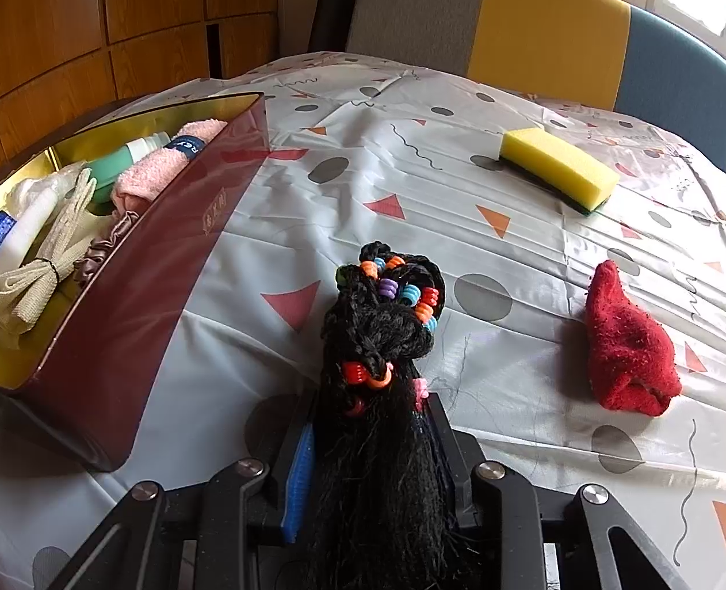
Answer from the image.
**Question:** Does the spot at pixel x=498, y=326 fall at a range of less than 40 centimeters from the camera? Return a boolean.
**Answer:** True

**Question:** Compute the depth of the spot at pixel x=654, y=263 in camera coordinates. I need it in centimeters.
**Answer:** 21.0 centimeters

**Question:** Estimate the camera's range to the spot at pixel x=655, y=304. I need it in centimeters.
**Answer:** 17.9 centimeters

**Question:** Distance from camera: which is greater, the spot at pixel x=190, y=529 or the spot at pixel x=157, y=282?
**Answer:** The spot at pixel x=157, y=282

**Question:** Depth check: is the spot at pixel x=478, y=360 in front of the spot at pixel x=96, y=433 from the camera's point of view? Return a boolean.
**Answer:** False

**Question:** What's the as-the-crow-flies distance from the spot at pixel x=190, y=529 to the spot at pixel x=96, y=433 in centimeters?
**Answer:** 5.3 centimeters

